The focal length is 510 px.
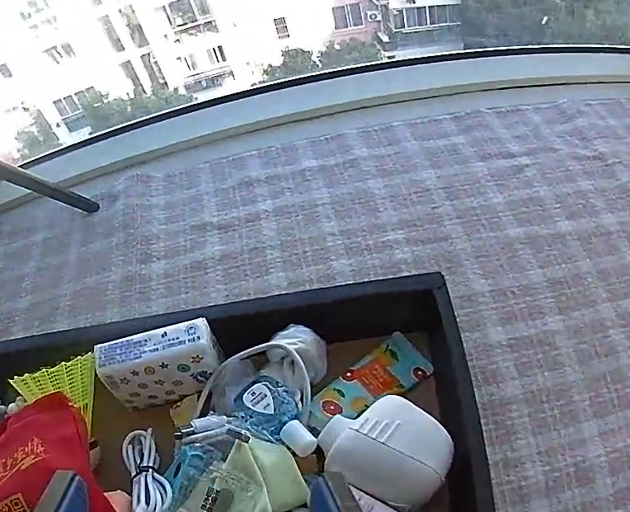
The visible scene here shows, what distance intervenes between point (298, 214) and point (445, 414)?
20.4cm

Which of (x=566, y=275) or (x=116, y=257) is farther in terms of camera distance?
(x=116, y=257)

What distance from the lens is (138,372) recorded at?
0.937 ft

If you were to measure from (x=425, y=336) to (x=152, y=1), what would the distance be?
367 mm

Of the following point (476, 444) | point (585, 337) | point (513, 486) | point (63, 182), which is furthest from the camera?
point (63, 182)

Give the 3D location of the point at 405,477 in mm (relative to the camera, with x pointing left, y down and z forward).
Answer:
(-48, 105, 231)

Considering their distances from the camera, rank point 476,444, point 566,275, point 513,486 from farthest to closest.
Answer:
1. point 566,275
2. point 513,486
3. point 476,444

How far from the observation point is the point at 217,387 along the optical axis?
0.973 feet

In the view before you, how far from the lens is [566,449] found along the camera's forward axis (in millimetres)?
275

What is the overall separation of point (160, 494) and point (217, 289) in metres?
0.171

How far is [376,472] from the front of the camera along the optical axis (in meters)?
0.232

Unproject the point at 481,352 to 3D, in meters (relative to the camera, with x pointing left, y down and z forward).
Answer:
(-0.113, 0.059, 0.323)

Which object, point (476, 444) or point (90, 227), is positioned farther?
point (90, 227)

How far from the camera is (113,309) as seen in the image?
1.252 feet

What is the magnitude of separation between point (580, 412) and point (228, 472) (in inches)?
8.86

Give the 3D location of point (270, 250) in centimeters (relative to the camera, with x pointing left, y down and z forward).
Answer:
(3.5, -0.4, 39.9)

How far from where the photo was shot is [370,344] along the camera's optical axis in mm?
330

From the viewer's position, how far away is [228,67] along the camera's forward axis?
0.481m

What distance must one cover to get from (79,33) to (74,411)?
1.170 feet

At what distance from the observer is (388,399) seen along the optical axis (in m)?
0.259

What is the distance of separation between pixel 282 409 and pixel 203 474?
56 mm

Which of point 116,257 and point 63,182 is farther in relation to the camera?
point 63,182

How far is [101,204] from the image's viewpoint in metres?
0.466
